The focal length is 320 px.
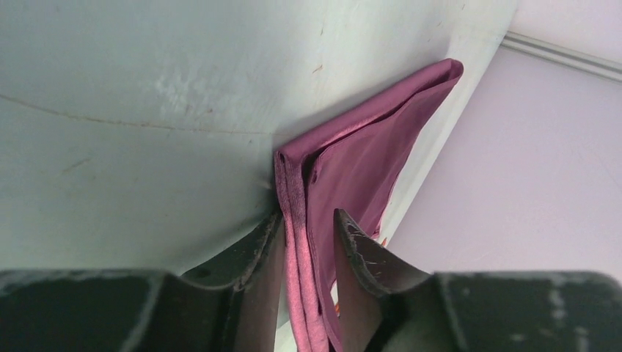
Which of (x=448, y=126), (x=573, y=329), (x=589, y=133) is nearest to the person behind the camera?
(x=573, y=329)

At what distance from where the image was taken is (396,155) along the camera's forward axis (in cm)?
25.8

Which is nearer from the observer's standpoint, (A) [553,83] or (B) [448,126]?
(B) [448,126]

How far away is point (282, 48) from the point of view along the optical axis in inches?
3.74

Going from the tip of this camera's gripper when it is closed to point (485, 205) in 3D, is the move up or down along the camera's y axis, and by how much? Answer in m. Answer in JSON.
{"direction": "down", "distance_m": 0.054}

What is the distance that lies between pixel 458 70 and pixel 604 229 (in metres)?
0.703

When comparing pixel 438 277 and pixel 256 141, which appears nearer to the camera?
pixel 438 277

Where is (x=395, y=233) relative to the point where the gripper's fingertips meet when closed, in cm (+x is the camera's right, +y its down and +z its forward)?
(23.5, 14.0, 73.7)

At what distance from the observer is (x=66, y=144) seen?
57mm

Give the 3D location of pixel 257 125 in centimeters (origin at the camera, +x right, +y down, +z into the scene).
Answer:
(-1.8, -1.7, 10.3)

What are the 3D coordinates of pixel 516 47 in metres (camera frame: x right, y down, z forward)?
(0.496, -0.316, 0.758)

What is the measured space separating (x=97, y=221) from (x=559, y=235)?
3.010 ft

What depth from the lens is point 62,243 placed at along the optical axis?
0.067 metres

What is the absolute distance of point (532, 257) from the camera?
2.461 feet

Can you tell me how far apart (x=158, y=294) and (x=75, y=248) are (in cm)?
5.2

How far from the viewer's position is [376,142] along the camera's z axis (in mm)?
198

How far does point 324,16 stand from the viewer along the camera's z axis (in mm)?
105

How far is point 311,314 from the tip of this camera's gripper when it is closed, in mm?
53

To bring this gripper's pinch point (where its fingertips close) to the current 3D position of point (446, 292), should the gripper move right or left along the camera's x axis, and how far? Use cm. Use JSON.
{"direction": "right", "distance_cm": 1.6}

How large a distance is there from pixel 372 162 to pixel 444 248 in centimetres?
71.9

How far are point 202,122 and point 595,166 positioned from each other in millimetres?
911

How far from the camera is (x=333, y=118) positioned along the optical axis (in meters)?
0.149

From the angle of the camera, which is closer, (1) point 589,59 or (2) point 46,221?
(2) point 46,221

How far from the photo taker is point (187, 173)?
0.088 meters

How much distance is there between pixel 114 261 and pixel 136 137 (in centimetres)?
3.5

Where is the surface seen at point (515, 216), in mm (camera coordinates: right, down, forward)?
(497, 96, 767)

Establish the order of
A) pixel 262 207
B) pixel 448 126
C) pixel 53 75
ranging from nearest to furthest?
1. pixel 53 75
2. pixel 262 207
3. pixel 448 126
